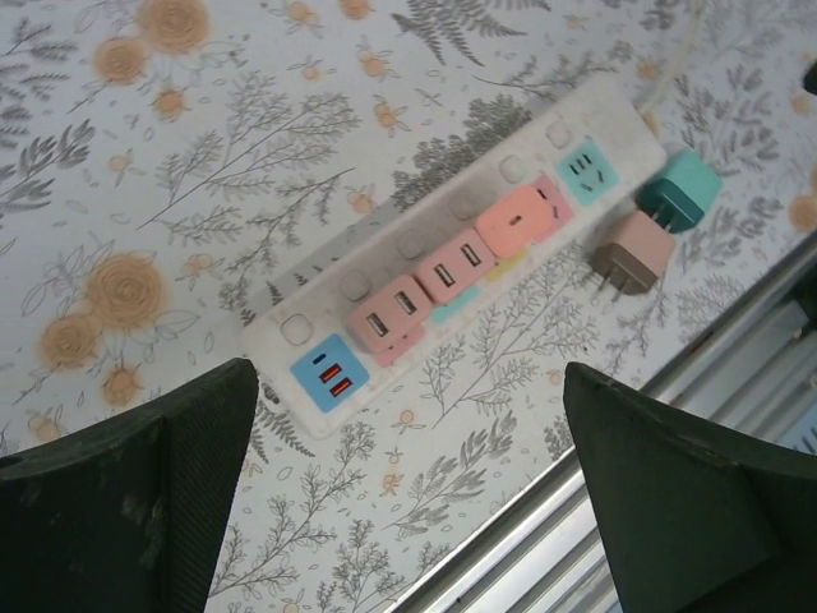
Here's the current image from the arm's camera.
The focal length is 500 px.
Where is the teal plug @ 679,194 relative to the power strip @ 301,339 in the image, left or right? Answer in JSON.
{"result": "right"}
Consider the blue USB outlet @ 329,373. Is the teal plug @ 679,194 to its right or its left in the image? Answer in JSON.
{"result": "right"}
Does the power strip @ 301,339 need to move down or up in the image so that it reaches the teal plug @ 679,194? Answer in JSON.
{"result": "up"}
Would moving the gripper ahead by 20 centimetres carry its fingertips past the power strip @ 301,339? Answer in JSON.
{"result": true}
